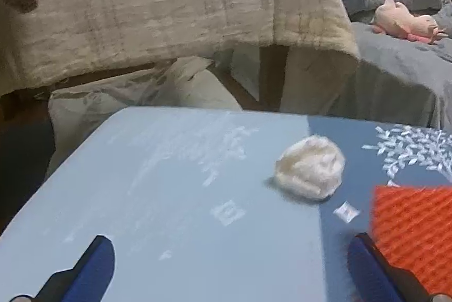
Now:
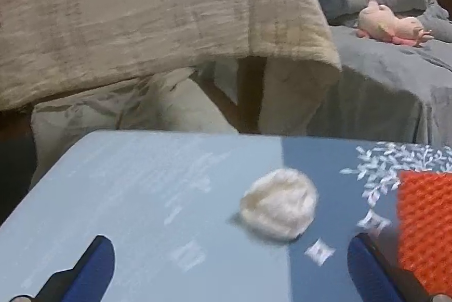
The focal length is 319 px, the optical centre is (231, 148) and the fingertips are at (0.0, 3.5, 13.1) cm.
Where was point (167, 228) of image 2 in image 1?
[206, 189]
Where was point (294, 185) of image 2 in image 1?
[324, 150]
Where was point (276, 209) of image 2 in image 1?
[309, 171]
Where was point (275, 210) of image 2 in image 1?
[307, 171]
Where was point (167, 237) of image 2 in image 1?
[205, 198]
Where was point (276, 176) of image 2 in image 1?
[308, 142]
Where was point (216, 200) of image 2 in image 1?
[251, 166]
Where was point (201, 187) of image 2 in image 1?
[237, 155]
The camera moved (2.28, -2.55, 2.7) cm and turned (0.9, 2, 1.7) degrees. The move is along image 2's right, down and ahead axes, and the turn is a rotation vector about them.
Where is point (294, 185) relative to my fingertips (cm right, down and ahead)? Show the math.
Match in image 1: (324, 150)
Lens distortion: small
Corrected for the turn = (324, 150) rotated by (-0.9, -2, -1.7) degrees = (312, 152)
Disparity in y = 152 - 185 = -33 px
Pixels from centre = 152 - 148 = 4 px
Depth = (focal length * move down - pixels from centre * move ahead) / disparity = (319 * (-2.55) - 4 * 2.7) / (-33) = (-813.45 - 10.8) / (-33) = -824.25 / (-33) = 25.0 cm
Right of the camera = (x - centre x) * depth / focal length = (294 - 231) * 25.0 / 319 = 4.9 cm
Down from the camera = (y - centre y) * depth / focal length = (185 - 148) * 25.0 / 319 = 2.9 cm
Offset = (right, down, depth) - fingertips = (4.9, 2.9, 25.0) - (0.0, 3.5, 13.1) = (4.9, -0.6, 11.9) cm
Between the fingers? no
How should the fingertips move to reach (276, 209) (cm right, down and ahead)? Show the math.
Match in image 1: (309, 171)
Lens distortion: small
Corrected for the turn = (309, 171) rotated by (-0.9, -2, -1.7) degrees = (298, 174)
Disparity in y = 174 - 209 = -35 px
Pixels from centre = 174 - 148 = 26 px
Depth = (focal length * move down - pixels from centre * move ahead) / disparity = (319 * (-2.55) - 26 * 2.7) / (-35) = (-813.45 - 70.2) / (-35) = -883.65 / (-35) = 25.2 cm
Right of the camera ≈ 3.7 cm
Down from the camera ≈ 4.9 cm
Offset = (right, down, depth) - fingertips = (3.7, 4.9, 25.2) - (0.0, 3.5, 13.1) = (3.7, 1.4, 12.1) cm
Between the fingers? no
